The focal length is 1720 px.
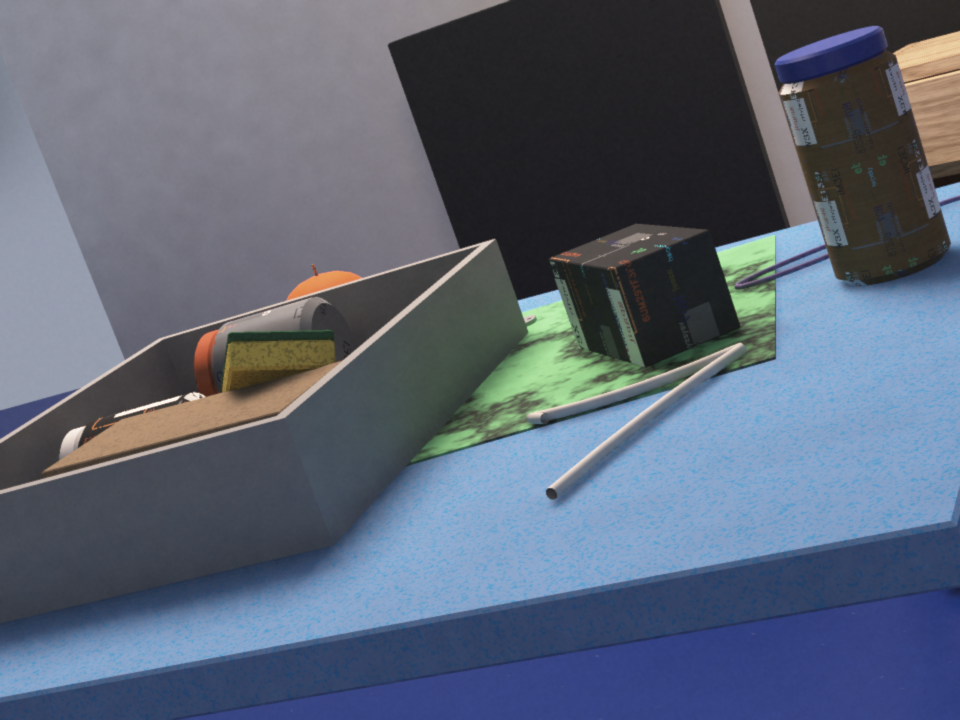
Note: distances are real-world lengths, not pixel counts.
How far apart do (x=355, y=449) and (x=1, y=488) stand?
0.299m

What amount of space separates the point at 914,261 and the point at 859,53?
0.433 feet

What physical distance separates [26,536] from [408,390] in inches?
9.60

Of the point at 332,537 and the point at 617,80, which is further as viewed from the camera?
the point at 617,80

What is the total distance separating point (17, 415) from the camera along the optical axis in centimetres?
681.2

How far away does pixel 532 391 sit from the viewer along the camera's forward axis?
110.7 cm

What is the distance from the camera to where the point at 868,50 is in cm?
104.0

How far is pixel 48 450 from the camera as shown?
120.0cm

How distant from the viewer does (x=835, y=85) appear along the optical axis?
1.038m

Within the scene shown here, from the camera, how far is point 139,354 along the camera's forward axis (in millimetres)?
1335

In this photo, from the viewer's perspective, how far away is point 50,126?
612.4 centimetres

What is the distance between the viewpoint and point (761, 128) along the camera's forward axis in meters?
4.277

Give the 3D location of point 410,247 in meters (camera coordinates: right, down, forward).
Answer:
(-0.210, -0.341, 5.214)

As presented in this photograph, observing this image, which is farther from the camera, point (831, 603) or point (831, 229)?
point (831, 229)

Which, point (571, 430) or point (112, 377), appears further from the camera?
point (112, 377)

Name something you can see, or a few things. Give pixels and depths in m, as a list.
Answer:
- jar (862, 157): 1.046 m

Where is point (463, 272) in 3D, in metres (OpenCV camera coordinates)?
(-0.011, -0.061, 1.199)

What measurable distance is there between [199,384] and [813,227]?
0.476 metres
